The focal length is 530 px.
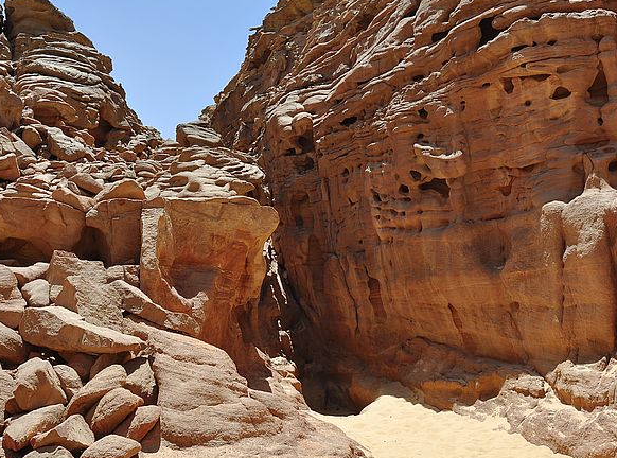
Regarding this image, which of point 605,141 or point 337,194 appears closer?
point 605,141

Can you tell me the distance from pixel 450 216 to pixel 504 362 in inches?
136

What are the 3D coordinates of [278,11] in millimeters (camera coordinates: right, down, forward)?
(-1509, -11099, 26899)

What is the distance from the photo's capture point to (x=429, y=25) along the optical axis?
43.1ft

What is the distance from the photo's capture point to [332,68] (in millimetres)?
17923

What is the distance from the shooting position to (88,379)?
735cm

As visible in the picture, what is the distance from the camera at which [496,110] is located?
38.3 ft

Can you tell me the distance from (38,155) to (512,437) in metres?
13.4

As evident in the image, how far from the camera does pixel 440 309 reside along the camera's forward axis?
1264cm

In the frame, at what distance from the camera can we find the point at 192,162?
1380cm

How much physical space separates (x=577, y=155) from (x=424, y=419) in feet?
20.7

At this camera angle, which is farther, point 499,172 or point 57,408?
point 499,172

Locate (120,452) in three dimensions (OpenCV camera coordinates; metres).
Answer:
(-2.00, 2.39, 6.08)

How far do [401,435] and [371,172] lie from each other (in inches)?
264

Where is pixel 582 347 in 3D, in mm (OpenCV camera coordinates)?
(5100, 2197, 9660)

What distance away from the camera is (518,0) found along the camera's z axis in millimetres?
11257

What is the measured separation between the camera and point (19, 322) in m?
7.95

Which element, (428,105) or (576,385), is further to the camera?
(428,105)

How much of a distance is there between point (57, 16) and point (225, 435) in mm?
23850

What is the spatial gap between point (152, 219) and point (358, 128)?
23.2 ft

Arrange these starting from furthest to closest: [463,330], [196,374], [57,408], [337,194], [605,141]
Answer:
1. [337,194]
2. [463,330]
3. [605,141]
4. [196,374]
5. [57,408]

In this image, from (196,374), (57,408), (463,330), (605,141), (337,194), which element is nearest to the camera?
(57,408)

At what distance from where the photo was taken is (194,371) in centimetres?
805
